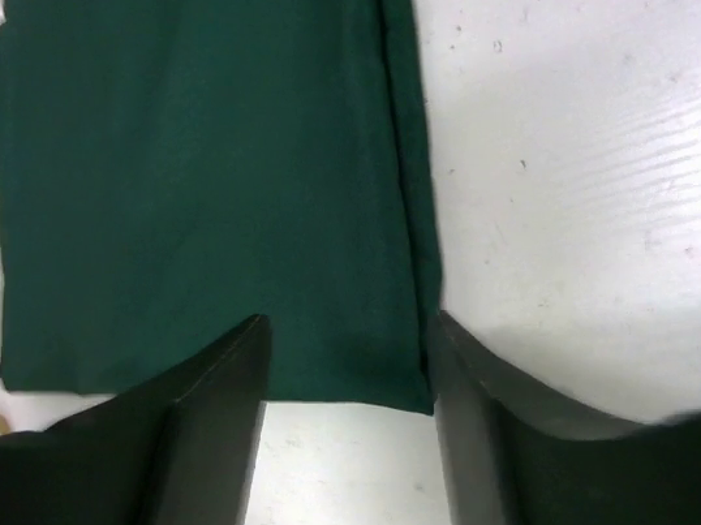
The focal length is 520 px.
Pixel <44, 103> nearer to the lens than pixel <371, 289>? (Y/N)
N
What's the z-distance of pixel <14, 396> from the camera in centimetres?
49.7
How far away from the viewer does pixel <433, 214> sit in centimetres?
19.4
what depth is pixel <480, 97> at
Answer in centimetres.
18.3
